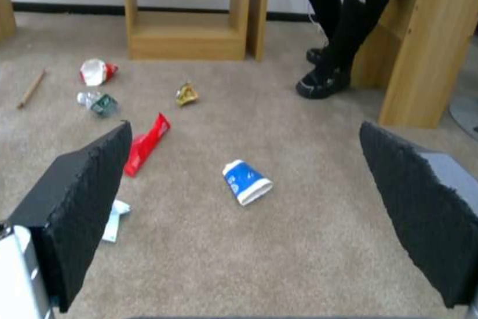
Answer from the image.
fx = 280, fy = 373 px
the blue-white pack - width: 9 cm
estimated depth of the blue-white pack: 77 cm
